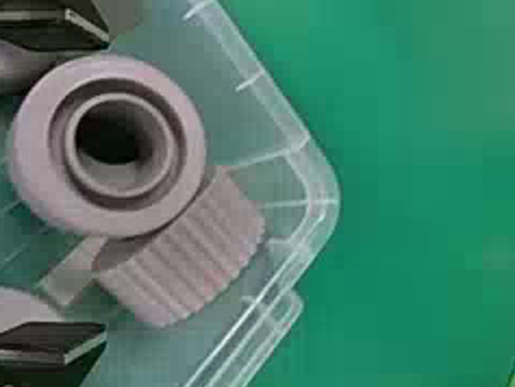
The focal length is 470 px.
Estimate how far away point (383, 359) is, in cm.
50.9
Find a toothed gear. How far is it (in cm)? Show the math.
Location: (166, 270)
Edges: (119, 299), (256, 206)
Apparent size = √((256 − 119)² + (299 − 206)²) = 166 px
Real size ≈ 10.0 cm
Depth = focal length × real size / apparent size = 470 × 10.0 / 166 = 28.3 cm
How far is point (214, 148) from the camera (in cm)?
34.2
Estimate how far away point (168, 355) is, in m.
0.264
